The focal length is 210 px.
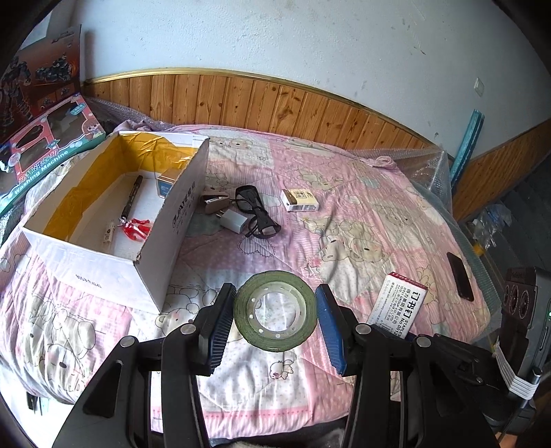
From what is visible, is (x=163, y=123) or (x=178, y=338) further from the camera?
(x=163, y=123)

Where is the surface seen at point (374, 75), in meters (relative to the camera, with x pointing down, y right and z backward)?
(-0.597, 0.373, -0.569)

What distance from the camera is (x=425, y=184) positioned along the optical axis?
2.936 feet

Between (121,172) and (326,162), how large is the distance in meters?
0.641

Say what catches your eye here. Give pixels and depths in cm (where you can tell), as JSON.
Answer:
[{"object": "white cardboard box", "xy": [172, 221], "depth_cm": 25.5}, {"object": "black marker", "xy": [133, 195], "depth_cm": 36.1}, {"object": "red toy", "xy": [138, 229], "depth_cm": 30.7}, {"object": "white charger", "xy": [234, 221], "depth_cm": 37.4}, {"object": "black phone", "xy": [460, 276]}, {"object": "green tape roll", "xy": [276, 345], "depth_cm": 10.8}]

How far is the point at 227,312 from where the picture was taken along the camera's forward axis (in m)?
0.101

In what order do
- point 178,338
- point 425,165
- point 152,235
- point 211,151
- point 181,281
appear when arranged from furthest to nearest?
point 425,165 > point 211,151 > point 181,281 > point 152,235 > point 178,338

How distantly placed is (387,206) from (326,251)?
13.52 inches

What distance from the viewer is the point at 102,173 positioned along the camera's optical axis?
0.318 m

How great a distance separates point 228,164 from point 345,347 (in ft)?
1.778

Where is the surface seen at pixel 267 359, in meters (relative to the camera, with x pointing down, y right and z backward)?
(0.161, -0.010, -0.238)

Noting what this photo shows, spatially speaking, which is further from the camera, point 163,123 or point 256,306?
point 163,123

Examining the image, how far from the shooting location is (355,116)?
0.700 meters

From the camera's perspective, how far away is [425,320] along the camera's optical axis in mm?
324

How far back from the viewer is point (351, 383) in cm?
22.8

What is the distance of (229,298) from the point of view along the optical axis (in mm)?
106

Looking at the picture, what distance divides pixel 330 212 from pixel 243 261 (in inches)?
9.71

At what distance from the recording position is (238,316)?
4.44 inches
